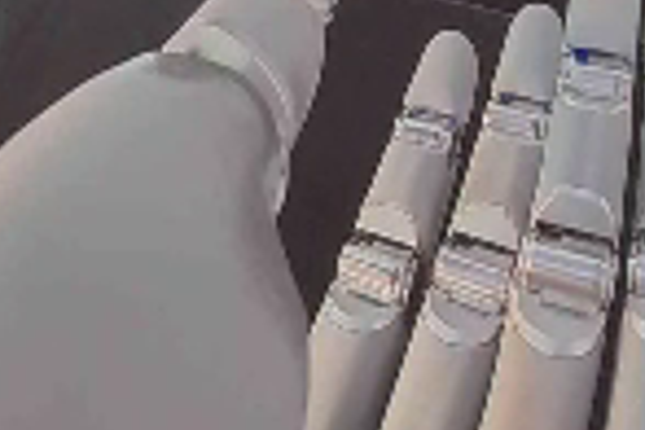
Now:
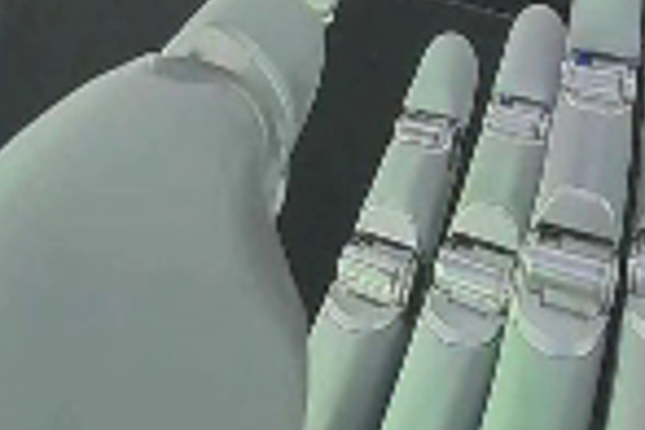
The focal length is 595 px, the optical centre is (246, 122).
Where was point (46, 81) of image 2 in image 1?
[52, 82]
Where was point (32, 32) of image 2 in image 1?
[38, 33]
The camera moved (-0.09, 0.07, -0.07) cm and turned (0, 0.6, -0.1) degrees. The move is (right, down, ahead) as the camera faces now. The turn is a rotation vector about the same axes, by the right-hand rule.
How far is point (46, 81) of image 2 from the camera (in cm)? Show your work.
In image 1: (52, 82)
Lens distortion: too large to triangulate
Depth by eye ≈ 102.8 cm
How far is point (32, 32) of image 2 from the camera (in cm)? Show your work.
In image 1: (38, 33)
Lens distortion: too large to triangulate
Depth by eye ≈ 108.0 cm
